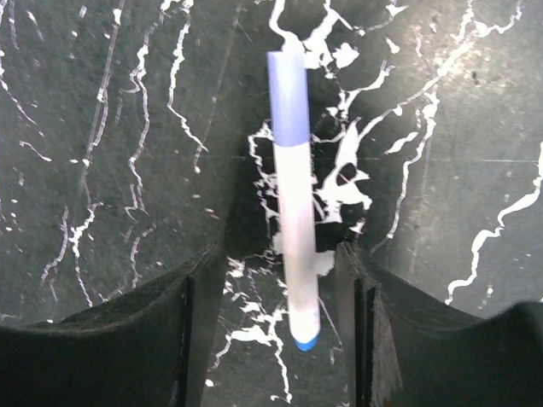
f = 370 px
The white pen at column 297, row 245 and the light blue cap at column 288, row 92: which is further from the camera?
The white pen.
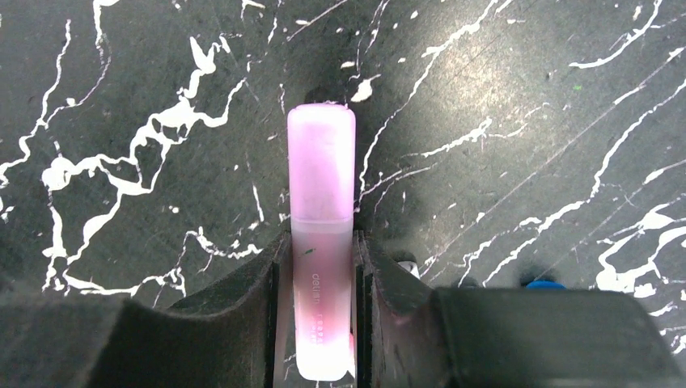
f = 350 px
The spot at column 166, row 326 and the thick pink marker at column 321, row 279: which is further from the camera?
The thick pink marker at column 321, row 279.
